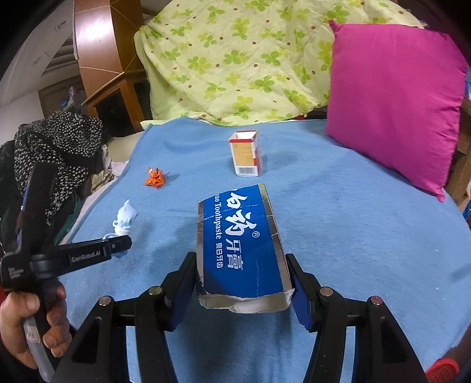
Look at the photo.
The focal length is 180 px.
Comparing the crumpled orange wrapper and the blue toothpaste box, the more distant object is the crumpled orange wrapper.
Comparing the open orange-and-white carton and the green clover quilt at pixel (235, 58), the more distant object is the green clover quilt.
Side to side, the width of the open orange-and-white carton is about 5.1 centimetres.
The blue toothpaste box has a width of 5.3 centimetres.
